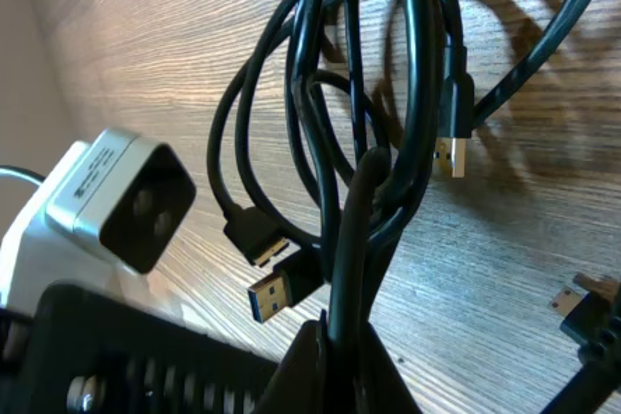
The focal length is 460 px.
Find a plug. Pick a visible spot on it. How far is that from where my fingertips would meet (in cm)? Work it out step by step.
Where the fingertips would meet: at (338, 342), depth ≈ 9.5 cm
Plug: at (458, 94), depth ≈ 12.4 cm
Ahead = object depth − fingertip depth = 12.4 − 9.5 = 2.9 cm
Right of the fingertips ≈ 3.2 cm
Down from the fingertips ≈ -5.7 cm
Total distance = √(ahead² + right² + down²) = √(2.9² + 3.2² + (-5.7)²) = 7.2 cm
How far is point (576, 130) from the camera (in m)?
0.137
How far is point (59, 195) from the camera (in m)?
0.148
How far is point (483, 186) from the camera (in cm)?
16.8
